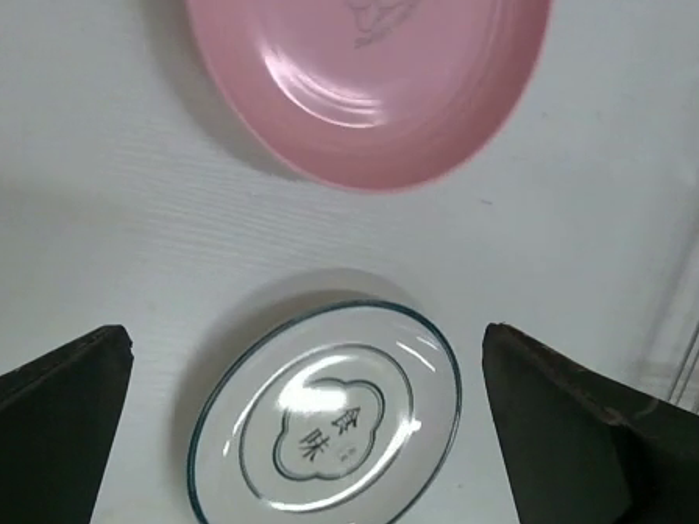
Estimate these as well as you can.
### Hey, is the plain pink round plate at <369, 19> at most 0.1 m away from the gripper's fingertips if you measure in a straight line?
no

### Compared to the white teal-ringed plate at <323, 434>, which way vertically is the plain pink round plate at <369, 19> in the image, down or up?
up

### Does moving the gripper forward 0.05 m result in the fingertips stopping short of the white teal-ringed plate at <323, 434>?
yes

